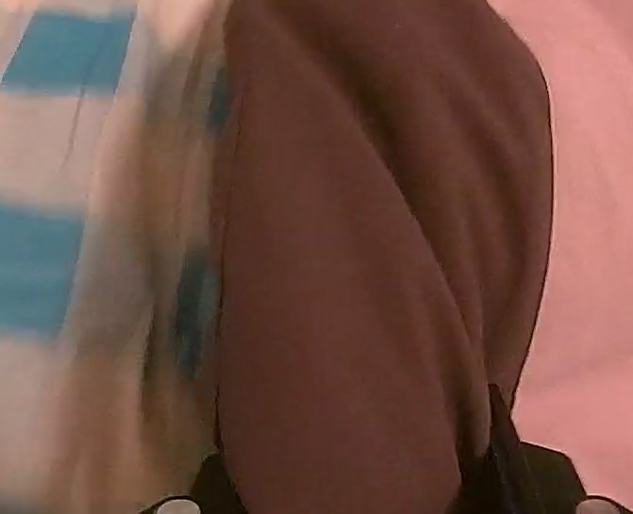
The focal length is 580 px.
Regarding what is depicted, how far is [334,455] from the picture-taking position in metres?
0.090

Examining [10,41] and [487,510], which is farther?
[10,41]

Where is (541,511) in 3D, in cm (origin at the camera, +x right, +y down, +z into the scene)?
(3.3, 3.8, 7.7)

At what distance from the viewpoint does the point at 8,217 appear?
0.193 meters

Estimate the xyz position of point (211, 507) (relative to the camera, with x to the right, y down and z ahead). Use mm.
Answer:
(-17, 40, 87)

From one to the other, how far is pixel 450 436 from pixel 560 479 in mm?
21

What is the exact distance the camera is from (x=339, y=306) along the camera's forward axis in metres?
0.101

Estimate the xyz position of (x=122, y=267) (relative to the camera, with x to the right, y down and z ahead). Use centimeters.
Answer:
(-7.0, 0.4, 20.2)

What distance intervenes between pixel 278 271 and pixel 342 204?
18 millimetres

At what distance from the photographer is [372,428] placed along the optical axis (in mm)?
93

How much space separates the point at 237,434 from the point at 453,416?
0.038 metres

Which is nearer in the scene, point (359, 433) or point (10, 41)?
point (359, 433)

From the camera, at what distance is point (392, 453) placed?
92mm

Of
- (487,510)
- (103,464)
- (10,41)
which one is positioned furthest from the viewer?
(10,41)

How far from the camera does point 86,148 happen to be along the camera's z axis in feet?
0.719

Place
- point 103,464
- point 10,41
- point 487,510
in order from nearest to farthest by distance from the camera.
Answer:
point 487,510 < point 103,464 < point 10,41

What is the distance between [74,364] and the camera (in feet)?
0.594

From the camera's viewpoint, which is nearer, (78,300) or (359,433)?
(359,433)

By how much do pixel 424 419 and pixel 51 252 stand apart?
0.501 ft

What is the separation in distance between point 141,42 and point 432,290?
0.702 ft

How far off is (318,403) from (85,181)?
158 millimetres

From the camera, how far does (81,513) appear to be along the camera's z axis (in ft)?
0.529

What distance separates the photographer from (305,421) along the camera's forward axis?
0.092 metres
